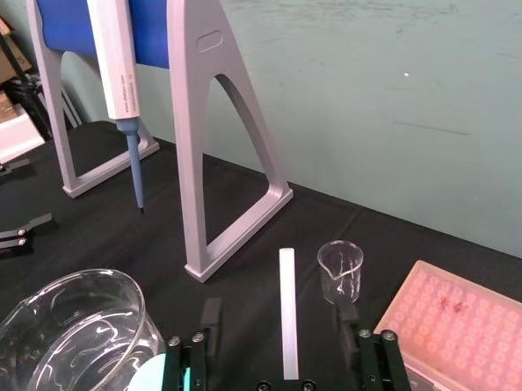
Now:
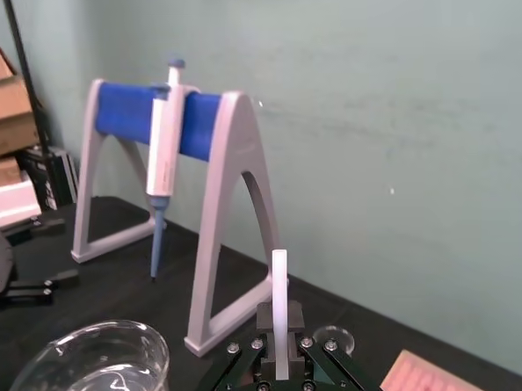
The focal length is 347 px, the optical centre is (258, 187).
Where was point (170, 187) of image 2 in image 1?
[134, 106]
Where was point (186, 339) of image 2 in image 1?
[187, 266]
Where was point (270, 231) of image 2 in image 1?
[262, 141]
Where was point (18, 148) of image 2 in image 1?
[2, 80]
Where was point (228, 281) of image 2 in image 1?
[225, 202]
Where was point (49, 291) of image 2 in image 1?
[24, 240]
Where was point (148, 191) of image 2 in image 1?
[110, 115]
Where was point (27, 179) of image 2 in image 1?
[23, 113]
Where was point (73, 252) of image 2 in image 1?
[65, 187]
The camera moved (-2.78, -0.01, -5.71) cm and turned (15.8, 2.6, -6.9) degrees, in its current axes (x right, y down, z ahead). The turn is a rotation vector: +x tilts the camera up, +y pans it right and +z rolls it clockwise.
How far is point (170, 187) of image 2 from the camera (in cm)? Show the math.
Same point in image 1: (134, 106)
Lens distortion: small
Corrected for the turn = (134, 106) rotated by (-15.8, -2.6, 6.9) degrees = (125, 187)
Shift in x = 125 - 170 = -45 px
Pixels from centre = 125 - 258 = -133 px
Depth = (focal length * move right - pixels from centre * move ahead) / shift = (347 * (-2.78) - (-133) * (-5.71)) / (-45) = (-964.66 - 759.43) / (-45) = -1724.09 / (-45) = 38.3 cm
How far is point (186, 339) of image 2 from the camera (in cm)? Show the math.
Same point in image 1: (187, 266)
Lens distortion: small
Corrected for the turn = (187, 266) rotated by (-15.8, -2.6, 6.9) degrees = (145, 366)
Shift in x = 145 - 186 = -41 px
Pixels from centre = 145 - 258 = -113 px
Depth = (focal length * move right - pixels from centre * move ahead) / shift = (347 * (-2.78) - (-113) * (-5.71)) / (-41) = (-964.66 - 645.23) / (-41) = -1609.89 / (-41) = 39.3 cm
